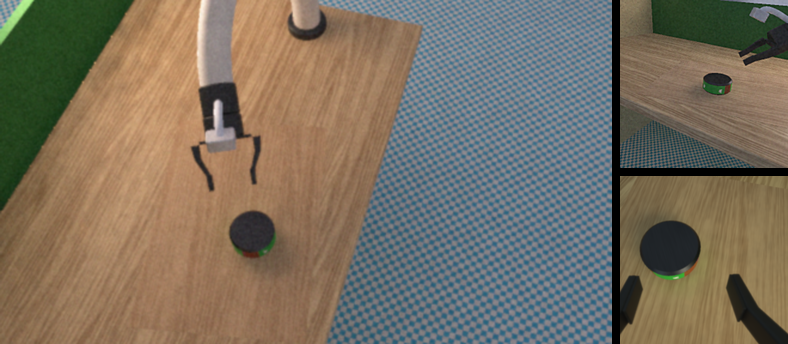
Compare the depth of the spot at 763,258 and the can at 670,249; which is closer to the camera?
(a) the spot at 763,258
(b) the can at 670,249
(b)
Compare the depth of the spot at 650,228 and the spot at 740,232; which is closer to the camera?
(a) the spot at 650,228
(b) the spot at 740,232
(a)
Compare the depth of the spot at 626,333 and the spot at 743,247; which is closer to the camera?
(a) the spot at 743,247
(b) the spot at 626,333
(b)
